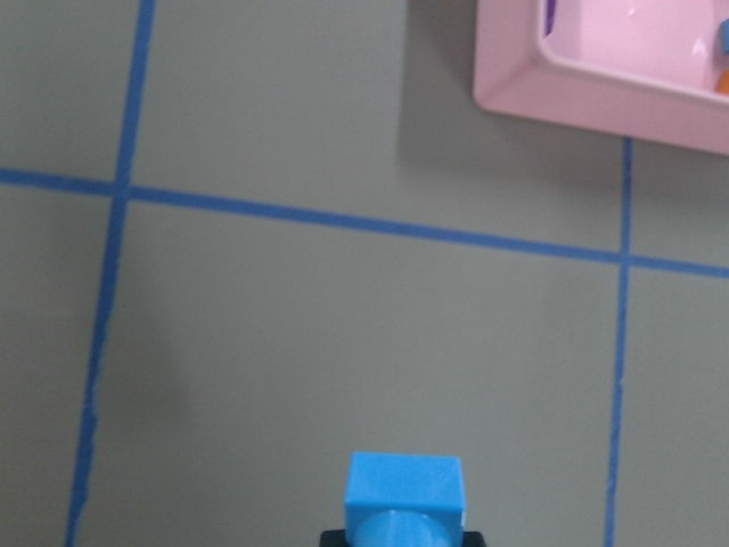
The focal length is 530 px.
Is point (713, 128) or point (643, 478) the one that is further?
point (643, 478)

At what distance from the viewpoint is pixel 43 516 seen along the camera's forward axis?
1.069 feet

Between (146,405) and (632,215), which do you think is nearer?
(146,405)

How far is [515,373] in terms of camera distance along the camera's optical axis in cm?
42.1

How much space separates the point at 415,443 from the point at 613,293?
0.702 ft

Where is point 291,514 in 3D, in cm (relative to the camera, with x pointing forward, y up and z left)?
(36.7, -16.5, 5.1)

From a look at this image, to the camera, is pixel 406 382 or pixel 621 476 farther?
pixel 621 476

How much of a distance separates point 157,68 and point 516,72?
0.792 feet

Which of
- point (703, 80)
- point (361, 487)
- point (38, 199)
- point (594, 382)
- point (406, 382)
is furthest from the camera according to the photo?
point (703, 80)

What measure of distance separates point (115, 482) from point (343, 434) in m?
0.151

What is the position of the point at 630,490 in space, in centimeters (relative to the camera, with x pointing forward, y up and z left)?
(44.4, -18.0, -22.3)

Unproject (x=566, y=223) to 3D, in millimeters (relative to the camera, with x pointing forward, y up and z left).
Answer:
(443, 44, -168)

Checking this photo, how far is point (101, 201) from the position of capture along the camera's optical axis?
34.5cm

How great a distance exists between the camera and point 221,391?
0.359 m

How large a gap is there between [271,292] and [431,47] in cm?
22.9

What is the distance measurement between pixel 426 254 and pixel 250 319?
0.461 ft

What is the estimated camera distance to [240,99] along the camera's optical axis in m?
0.374

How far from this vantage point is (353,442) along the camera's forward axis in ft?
1.254

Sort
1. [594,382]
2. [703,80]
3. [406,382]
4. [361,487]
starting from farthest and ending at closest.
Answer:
1. [703,80]
2. [594,382]
3. [406,382]
4. [361,487]

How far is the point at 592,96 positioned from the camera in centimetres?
37.1

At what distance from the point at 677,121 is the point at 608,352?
0.629 ft

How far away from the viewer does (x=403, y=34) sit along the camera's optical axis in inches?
16.17

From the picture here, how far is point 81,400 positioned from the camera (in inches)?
13.19
